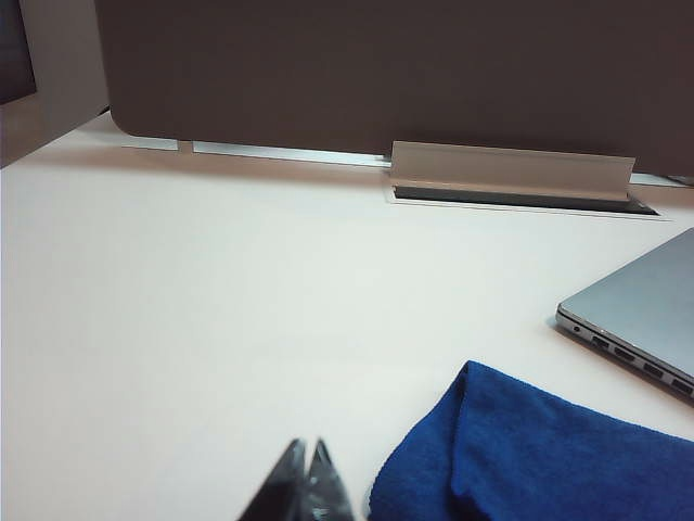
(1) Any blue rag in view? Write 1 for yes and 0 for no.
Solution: 1
